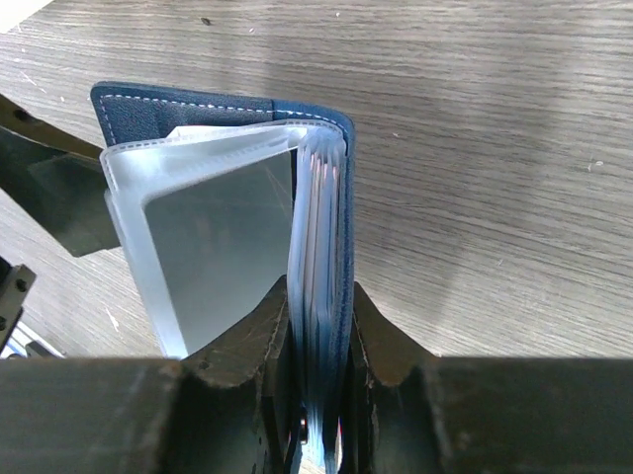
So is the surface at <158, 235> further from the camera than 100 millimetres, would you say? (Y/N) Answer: Y
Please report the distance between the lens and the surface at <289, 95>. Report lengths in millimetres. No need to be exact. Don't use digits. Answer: two hundred one millimetres
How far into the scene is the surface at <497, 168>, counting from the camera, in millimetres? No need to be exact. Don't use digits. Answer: one hundred fifty-six millimetres
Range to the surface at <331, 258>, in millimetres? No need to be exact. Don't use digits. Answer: ninety-seven millimetres
